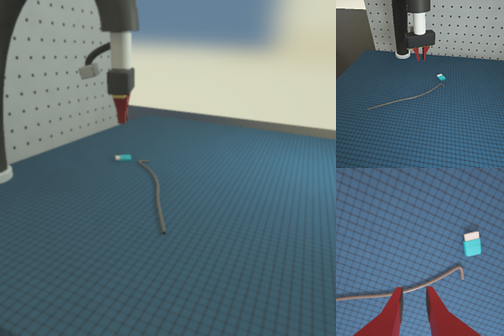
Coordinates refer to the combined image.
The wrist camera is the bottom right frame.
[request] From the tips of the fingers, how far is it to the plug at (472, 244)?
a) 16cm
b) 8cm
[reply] a
